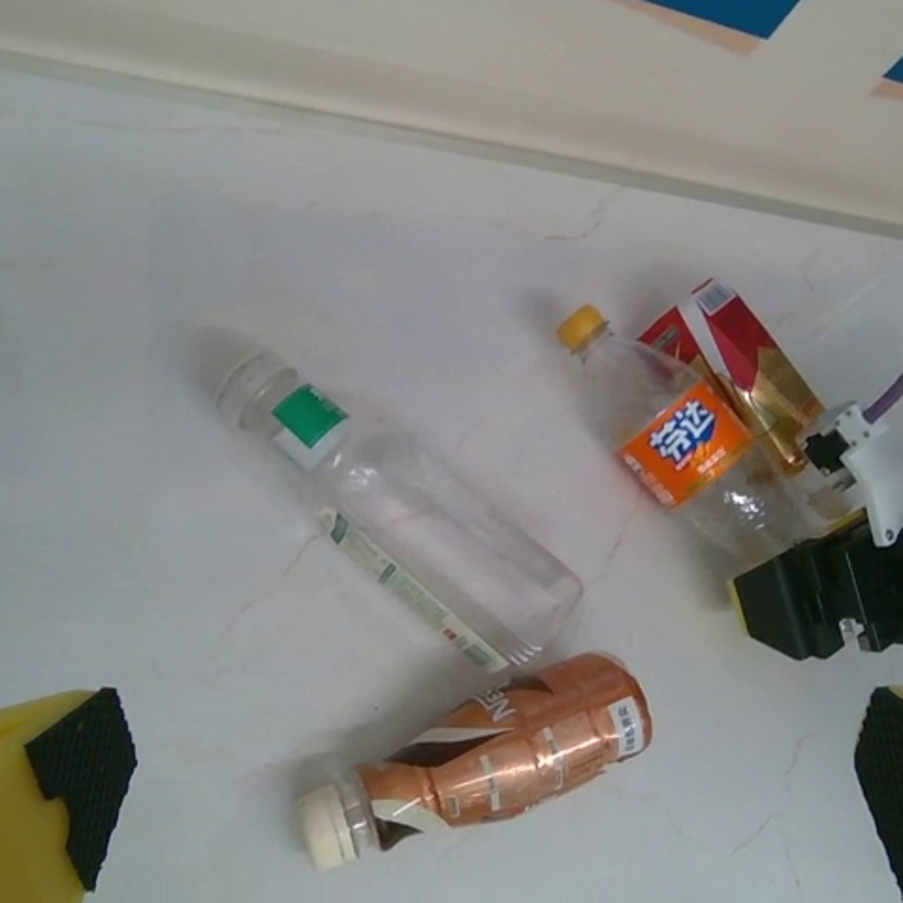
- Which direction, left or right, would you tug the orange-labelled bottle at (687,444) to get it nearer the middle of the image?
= left
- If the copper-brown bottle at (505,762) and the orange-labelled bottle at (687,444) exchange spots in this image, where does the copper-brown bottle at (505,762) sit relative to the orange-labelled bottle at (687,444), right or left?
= right
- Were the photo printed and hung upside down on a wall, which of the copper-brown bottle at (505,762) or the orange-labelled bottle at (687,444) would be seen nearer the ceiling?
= the copper-brown bottle
